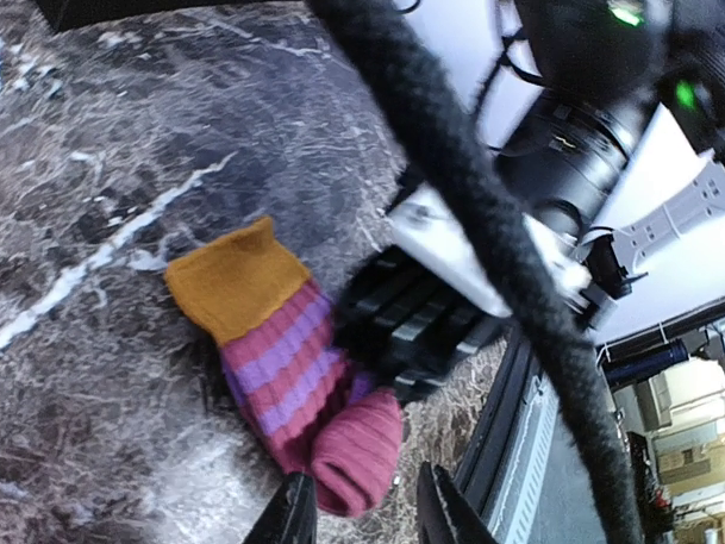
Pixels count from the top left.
<question>Find the distance between point column 127, row 37 and the camera.
[A] 166.9 centimeters
[B] 37.1 centimeters
[C] 78.7 centimeters
[D] 17.5 centimeters</question>
<answer>[D]</answer>
<question>Pick the farther one: point column 179, row 80 or point column 292, row 433.
[A] point column 292, row 433
[B] point column 179, row 80</question>
<answer>[B]</answer>
<question>Distance of point column 211, row 306 from the lens?
[A] 9.9 centimeters
[B] 6.5 centimeters
[C] 15.1 centimeters
[D] 22.9 centimeters</question>
<answer>[C]</answer>
<question>Of point column 464, row 426 and point column 281, row 236, which one is farther from the camera?
[A] point column 281, row 236
[B] point column 464, row 426</question>
<answer>[B]</answer>
<question>Find the depth of point column 202, row 14.
[A] 11.5 centimeters
[B] 46.0 centimeters
[C] 5.7 centimeters
[D] 23.0 centimeters</question>
<answer>[D]</answer>
